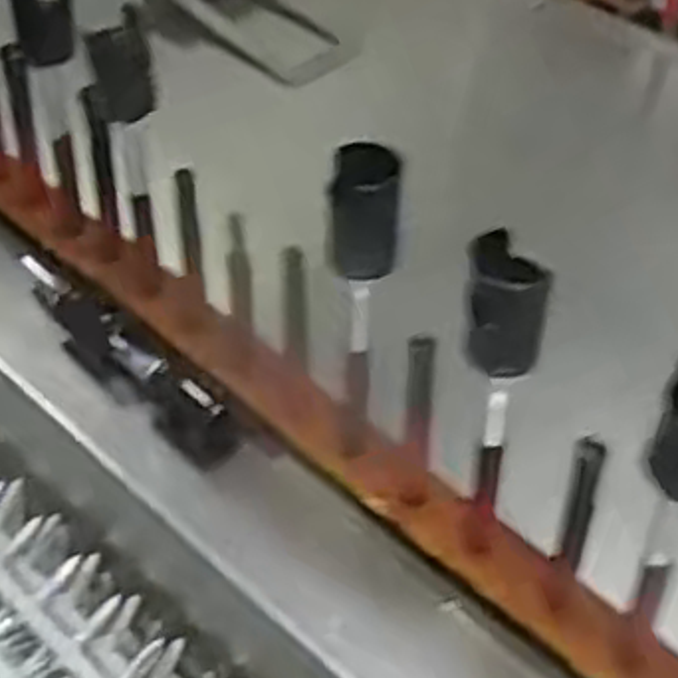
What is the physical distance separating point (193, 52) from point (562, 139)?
0.374 meters

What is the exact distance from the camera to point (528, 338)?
1.978ft

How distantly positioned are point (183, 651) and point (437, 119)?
0.598 m

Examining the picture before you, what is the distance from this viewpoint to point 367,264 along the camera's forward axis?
666 millimetres

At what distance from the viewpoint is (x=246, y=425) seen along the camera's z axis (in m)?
0.844

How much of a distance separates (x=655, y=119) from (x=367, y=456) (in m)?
0.593

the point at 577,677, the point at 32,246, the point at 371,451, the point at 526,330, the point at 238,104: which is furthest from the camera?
the point at 238,104

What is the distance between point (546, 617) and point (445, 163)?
0.614m

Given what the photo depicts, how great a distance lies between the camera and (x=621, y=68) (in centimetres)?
122.4

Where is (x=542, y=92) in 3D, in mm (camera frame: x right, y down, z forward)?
(209, -253, 1240)

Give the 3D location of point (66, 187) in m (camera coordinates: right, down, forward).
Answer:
(-0.213, -0.119, 0.958)

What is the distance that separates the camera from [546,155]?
120.2cm

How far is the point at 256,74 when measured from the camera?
1.168 metres

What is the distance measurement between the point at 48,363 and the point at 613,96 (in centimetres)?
63.5

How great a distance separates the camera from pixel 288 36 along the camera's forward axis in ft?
3.931

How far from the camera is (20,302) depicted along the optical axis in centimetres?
92.3

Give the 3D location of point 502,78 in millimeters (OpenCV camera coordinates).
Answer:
(171, -271, 1259)

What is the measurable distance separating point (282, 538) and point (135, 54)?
0.337m

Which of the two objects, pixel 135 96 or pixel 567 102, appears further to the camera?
pixel 567 102

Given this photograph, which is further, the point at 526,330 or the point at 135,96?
the point at 135,96

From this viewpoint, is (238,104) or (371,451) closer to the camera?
(371,451)

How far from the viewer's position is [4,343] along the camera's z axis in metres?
0.936

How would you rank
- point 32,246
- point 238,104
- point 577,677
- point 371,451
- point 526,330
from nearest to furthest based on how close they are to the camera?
point 526,330 → point 577,677 → point 371,451 → point 32,246 → point 238,104
